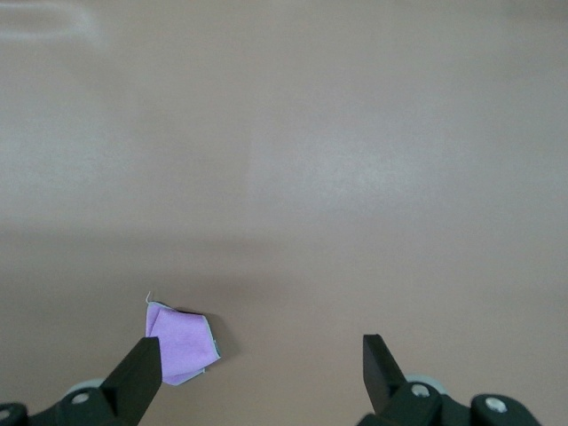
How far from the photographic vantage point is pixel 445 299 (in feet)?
1.99

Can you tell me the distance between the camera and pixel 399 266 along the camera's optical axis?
1.987 feet

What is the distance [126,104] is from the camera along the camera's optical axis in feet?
1.99

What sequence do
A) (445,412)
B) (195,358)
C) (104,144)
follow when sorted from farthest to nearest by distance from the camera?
1. (104,144)
2. (195,358)
3. (445,412)

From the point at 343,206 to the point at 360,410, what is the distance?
0.37 meters

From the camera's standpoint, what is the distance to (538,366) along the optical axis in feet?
1.99

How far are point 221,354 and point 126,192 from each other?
0.34 metres

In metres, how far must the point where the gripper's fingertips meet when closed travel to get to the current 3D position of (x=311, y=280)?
0.46

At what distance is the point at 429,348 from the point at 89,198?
67.0 cm

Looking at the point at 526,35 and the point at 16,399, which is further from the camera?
the point at 16,399

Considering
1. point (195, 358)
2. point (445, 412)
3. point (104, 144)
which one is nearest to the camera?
point (445, 412)

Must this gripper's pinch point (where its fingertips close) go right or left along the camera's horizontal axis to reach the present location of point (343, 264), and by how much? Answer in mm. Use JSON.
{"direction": "right", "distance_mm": 111}

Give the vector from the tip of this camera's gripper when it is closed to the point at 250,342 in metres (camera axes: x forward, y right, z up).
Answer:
(0.457, -0.053, -0.172)

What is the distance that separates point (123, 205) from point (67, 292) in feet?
0.64

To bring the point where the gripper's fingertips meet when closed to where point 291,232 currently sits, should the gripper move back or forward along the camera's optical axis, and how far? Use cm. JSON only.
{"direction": "forward", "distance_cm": 44.5}

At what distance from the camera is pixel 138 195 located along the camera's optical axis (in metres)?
0.61

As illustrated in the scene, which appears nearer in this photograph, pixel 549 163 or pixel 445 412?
pixel 445 412

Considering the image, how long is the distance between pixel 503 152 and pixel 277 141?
392 millimetres

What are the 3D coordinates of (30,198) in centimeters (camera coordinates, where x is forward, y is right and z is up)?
(61.8, -46.5, 2.9)

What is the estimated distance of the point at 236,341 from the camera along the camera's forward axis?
24.49 inches

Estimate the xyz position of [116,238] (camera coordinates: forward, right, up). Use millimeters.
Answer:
(618, -306, -43)

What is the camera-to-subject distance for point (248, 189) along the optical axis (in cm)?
60.7

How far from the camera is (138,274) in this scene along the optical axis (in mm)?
621

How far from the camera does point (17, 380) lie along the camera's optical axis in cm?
63.5

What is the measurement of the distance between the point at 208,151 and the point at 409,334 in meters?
0.48

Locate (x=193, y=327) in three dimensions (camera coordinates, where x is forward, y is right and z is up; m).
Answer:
(0.585, -0.159, -0.194)

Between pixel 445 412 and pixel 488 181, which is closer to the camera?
pixel 445 412
